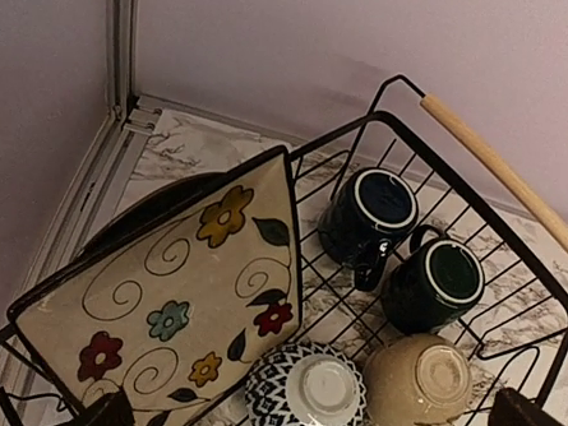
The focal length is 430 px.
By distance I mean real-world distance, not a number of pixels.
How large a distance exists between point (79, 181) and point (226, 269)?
12.06 inches

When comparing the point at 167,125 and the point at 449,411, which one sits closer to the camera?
the point at 449,411

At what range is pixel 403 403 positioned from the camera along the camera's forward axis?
351mm

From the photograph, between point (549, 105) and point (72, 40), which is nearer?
point (72, 40)

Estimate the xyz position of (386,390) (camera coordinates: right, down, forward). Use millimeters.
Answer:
(92, 164, 365)

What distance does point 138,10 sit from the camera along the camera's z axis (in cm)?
46.4

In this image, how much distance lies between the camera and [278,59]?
0.500 metres

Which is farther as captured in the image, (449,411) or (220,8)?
(220,8)

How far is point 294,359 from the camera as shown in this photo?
14.06 inches

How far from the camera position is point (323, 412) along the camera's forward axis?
33.0 cm

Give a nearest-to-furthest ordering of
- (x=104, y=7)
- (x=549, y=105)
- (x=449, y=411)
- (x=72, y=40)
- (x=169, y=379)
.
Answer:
(x=169, y=379)
(x=449, y=411)
(x=72, y=40)
(x=104, y=7)
(x=549, y=105)

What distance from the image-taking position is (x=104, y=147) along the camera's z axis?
552 millimetres

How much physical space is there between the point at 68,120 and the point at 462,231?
540mm

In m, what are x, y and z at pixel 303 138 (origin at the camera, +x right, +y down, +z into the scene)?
(0.027, -0.105, 0.599)

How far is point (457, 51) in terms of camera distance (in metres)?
0.445

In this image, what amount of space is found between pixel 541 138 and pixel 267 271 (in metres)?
0.435

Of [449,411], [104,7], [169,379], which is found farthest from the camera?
[104,7]

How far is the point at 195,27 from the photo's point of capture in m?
0.476

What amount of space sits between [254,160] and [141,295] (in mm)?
116

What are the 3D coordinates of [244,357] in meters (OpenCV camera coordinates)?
(-0.037, 0.132, 0.378)

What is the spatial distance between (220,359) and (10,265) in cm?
24.6

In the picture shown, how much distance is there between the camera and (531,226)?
62.8 cm

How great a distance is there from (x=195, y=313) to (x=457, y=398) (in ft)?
0.818
